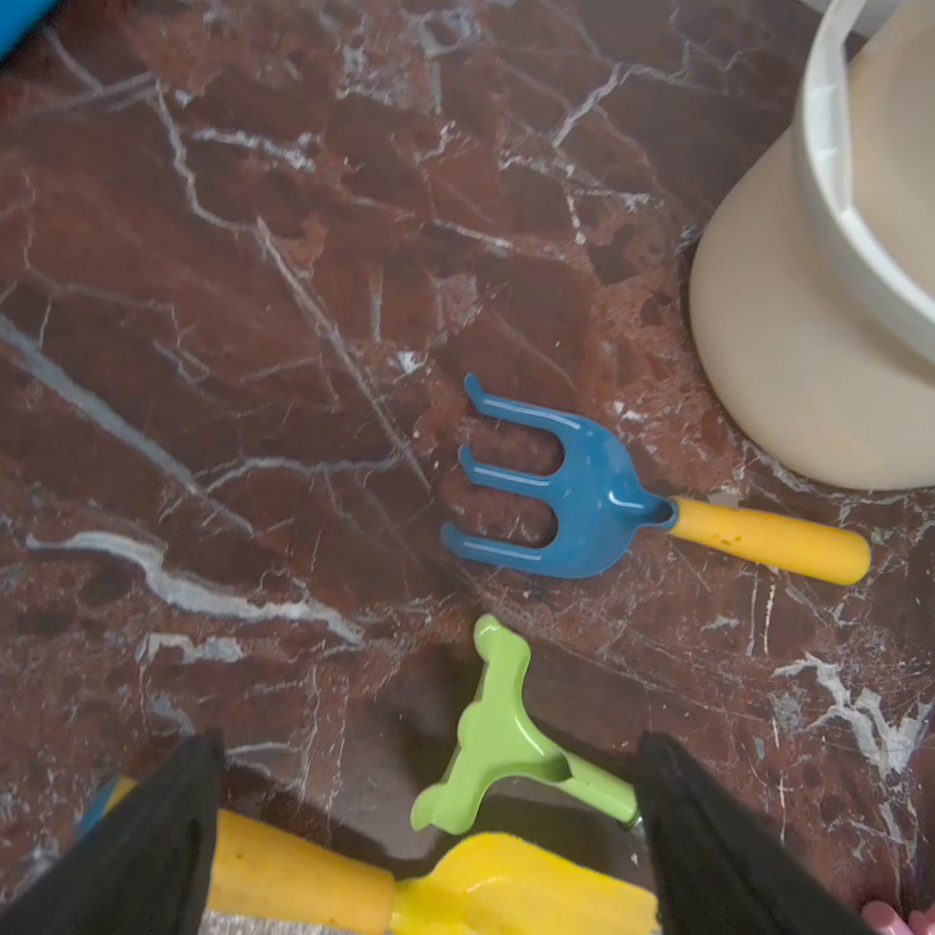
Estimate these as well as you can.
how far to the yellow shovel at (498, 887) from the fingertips 5.6 inches.
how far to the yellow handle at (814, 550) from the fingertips 9.3 inches.
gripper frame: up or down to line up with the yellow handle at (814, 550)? Down.
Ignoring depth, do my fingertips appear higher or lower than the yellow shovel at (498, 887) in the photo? Higher.
